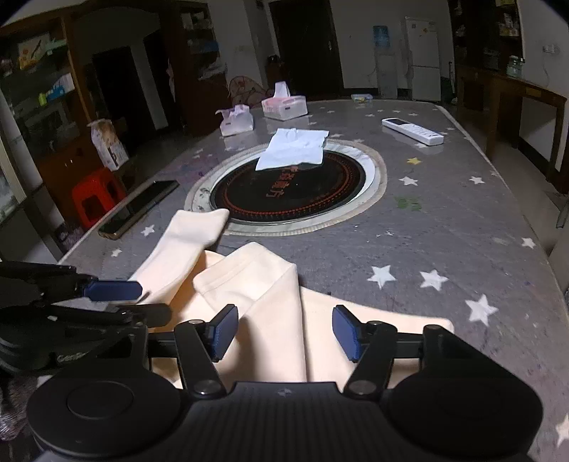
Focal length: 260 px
From the camera, how far is the spot at [235, 37]?
Answer:
3.04 m
Compute the norm of the vector from the spot at [380, 42] to the spot at [264, 258].
Answer:
4.69 m
For this image, determine the depth of the spot at [189, 90].
Answer:
3.06 m
Please determine whether the spot at [85, 211] is closer to the camera than the spot at [380, 42]. Return a boolean.
Answer:
True
